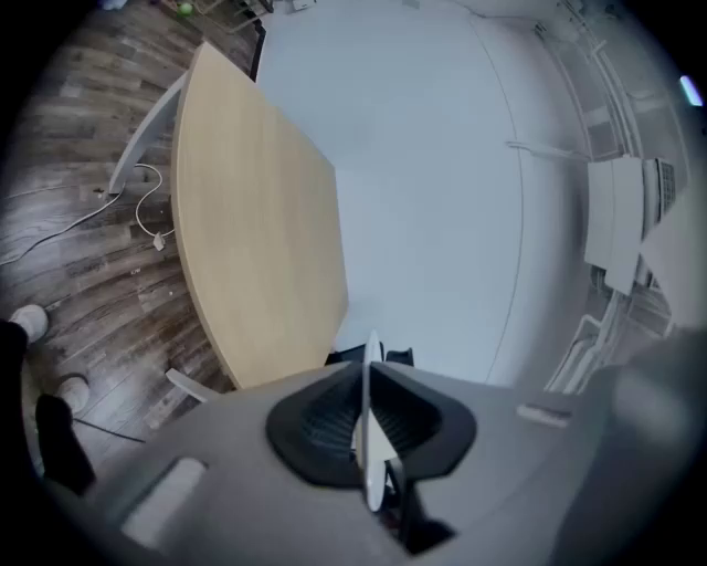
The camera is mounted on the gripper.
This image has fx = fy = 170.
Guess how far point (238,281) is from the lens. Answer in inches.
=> 11.8 in
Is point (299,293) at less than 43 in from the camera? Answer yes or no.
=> Yes
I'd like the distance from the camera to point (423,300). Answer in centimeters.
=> 119.5 cm
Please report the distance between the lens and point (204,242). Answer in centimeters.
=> 22.1 cm
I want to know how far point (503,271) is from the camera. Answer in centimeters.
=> 105.8 cm
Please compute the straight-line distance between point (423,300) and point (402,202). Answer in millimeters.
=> 709 mm
